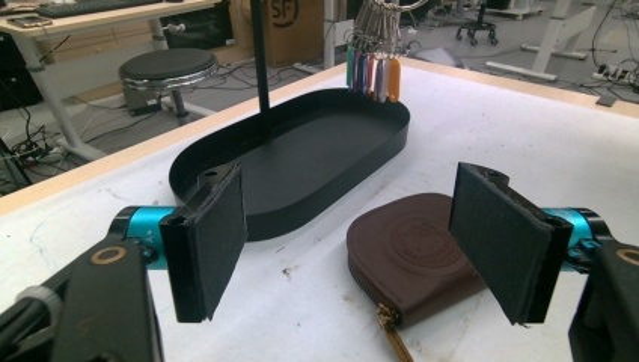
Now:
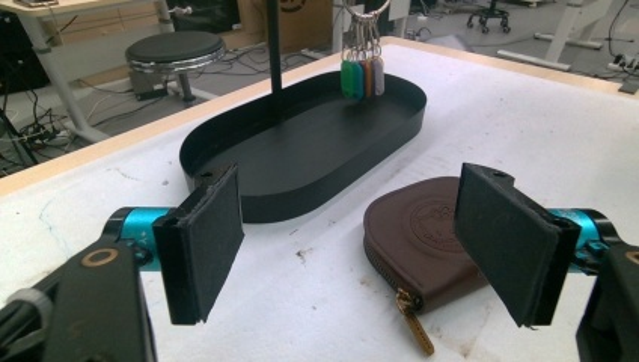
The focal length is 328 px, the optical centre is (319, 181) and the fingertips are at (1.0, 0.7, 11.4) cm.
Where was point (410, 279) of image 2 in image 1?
[390, 295]
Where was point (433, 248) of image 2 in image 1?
[412, 264]
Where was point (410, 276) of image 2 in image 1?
[390, 292]
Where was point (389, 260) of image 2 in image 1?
[370, 276]
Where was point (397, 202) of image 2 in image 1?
[379, 219]
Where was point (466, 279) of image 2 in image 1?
[443, 294]
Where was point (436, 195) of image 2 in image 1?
[417, 211]
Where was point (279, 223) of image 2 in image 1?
[266, 241]
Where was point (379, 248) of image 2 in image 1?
[360, 264]
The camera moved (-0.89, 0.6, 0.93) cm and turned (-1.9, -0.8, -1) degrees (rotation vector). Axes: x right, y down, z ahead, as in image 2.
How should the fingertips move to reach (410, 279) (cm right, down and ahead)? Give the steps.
Match in image 1: (390, 295)
Lens distortion: small
Without the rotation = (390, 295) rotated by (1.9, 0.8, 1) degrees = (392, 285)
Parallax in x = 392 - 410 = -18 px
Pixels from centre = 392 - 319 = 73 px
Depth = (focal length * move right - pixels from centre * move ahead) / parallax = (328 * (-0.89) - 73 * 0.93) / (-18) = (-291.92 - 67.89) / (-18) = -359.81 / (-18) = 20.0 cm
Right of the camera = (x - centre x) * depth / focal length = (410 - 319) * 20.0 / 328 = 5.5 cm
Down from the camera = (y - centre y) * depth / focal length = (279 - 181) * 20.0 / 328 = 6.0 cm
From the fingertips = (right, down, depth) - fingertips = (5.5, 6.0, 20.0) - (1.0, 0.7, 11.4) = (4.5, 5.3, 8.6) cm
If I closed now, would that point be between the fingertips? no
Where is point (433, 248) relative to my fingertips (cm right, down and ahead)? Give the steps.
Match in image 1: (412, 264)
Lens distortion: small
Without the rotation = (412, 264) rotated by (1.9, 0.8, 1) degrees = (415, 254)
Parallax in x = 415 - 433 = -18 px
Pixels from centre = 415 - 319 = 96 px
Depth = (focal length * move right - pixels from centre * move ahead) / parallax = (328 * (-0.89) - 96 * 0.93) / (-18) = (-291.92 - 89.28) / (-18) = -381.2 / (-18) = 21.2 cm
Right of the camera = (x - centre x) * depth / focal length = (433 - 319) * 21.2 / 328 = 7.4 cm
Down from the camera = (y - centre y) * depth / focal length = (248 - 181) * 21.2 / 328 = 4.3 cm
From the fingertips = (right, down, depth) - fingertips = (7.4, 4.3, 21.2) - (1.0, 0.7, 11.4) = (6.4, 3.6, 9.8) cm
If I closed now, would that point be between the fingertips? no
